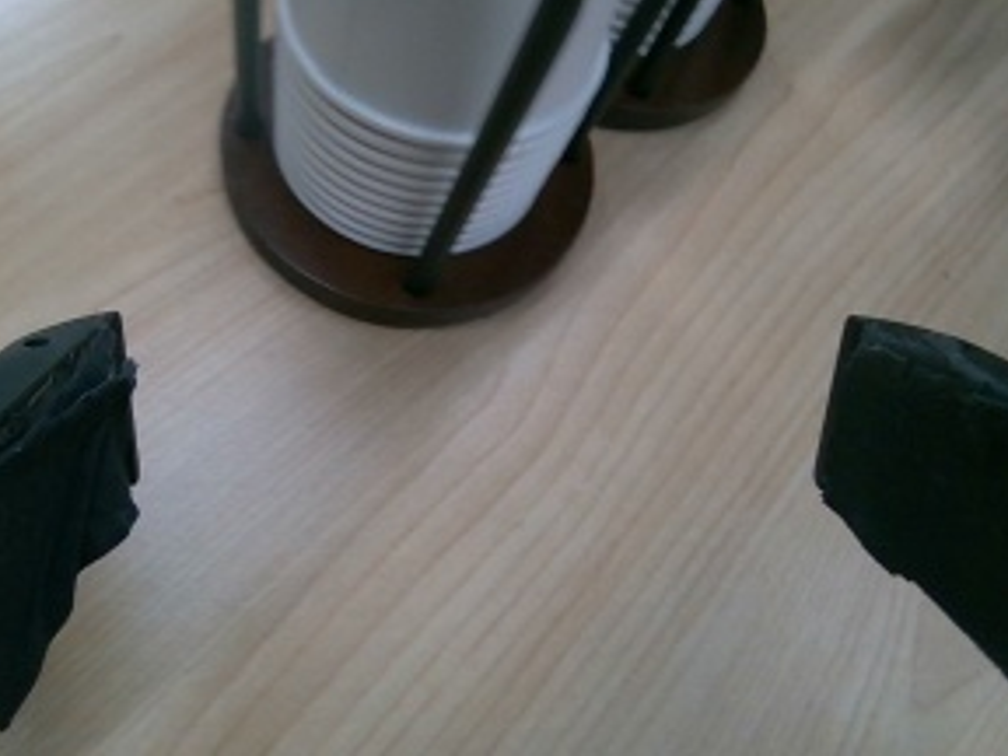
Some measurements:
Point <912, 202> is 0.0 centimeters above the tabletop.
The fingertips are 8.0 centimeters off the tabletop.
